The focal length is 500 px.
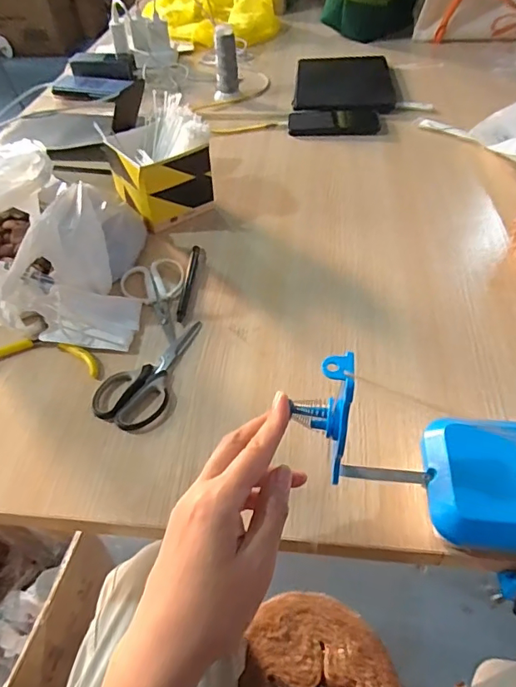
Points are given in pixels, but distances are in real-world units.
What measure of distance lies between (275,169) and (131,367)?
1.520 ft

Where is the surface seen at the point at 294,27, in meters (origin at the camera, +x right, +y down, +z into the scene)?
(0.096, -0.839, 1.318)

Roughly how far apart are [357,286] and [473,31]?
926mm

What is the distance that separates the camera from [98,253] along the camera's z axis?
57.0 cm

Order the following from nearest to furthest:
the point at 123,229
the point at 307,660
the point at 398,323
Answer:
the point at 398,323 → the point at 123,229 → the point at 307,660

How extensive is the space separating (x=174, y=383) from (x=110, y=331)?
0.097 m

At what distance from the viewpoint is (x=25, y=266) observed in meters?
0.525

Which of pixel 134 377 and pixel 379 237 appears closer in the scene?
pixel 134 377

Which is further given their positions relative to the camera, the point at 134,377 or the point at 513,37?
the point at 513,37

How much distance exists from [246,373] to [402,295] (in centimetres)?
21.7

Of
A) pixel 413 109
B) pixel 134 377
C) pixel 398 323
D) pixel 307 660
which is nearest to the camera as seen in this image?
pixel 134 377

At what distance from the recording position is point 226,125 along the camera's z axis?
0.919 metres

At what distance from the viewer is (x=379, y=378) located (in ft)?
1.648

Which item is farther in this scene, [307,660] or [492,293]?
[307,660]

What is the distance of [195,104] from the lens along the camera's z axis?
99.6 centimetres

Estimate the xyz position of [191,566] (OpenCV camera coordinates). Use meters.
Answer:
(-0.037, 0.122, 0.271)

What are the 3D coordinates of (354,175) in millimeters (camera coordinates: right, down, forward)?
(152, -265, 780)

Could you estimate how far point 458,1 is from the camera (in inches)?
43.54

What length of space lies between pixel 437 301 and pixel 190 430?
0.323m

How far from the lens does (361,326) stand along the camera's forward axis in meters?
0.549

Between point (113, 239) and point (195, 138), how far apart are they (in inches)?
6.62

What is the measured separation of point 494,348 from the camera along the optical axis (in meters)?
0.520

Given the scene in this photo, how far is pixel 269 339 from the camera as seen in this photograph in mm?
540
